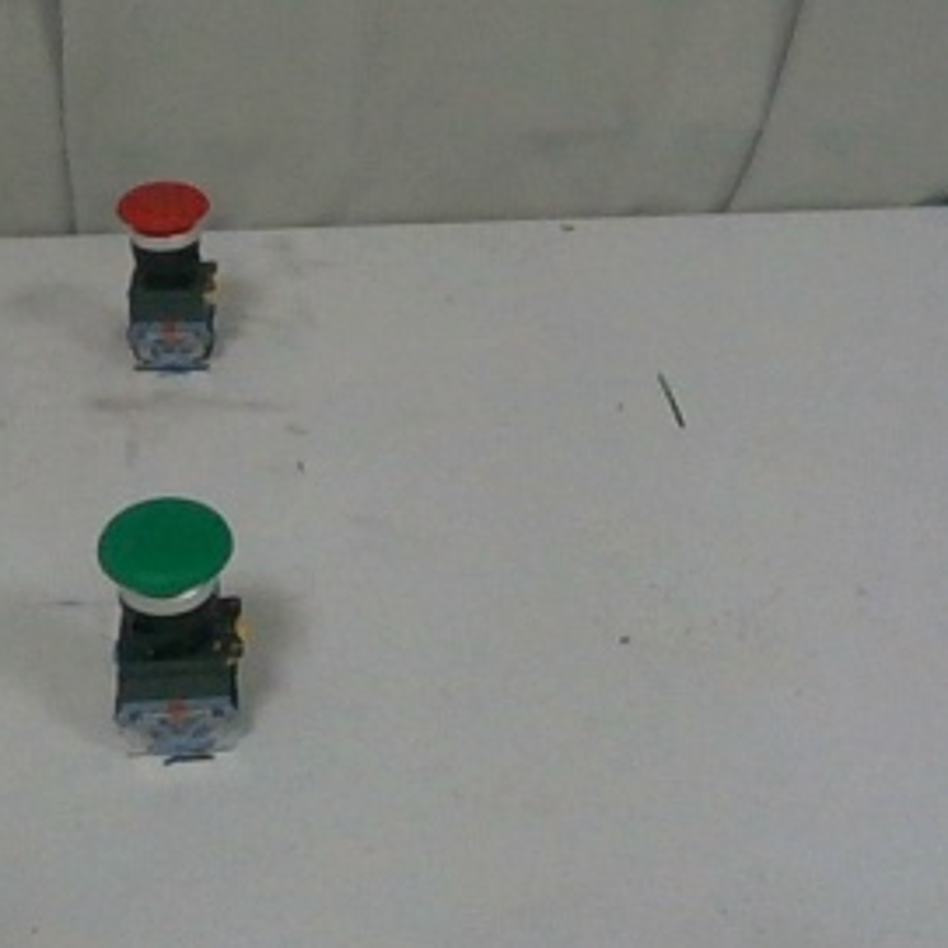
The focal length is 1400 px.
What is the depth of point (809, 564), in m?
0.49
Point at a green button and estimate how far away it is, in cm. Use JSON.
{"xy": [162, 550], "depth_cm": 39.1}
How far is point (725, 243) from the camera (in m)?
0.69
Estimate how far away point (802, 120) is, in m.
0.67
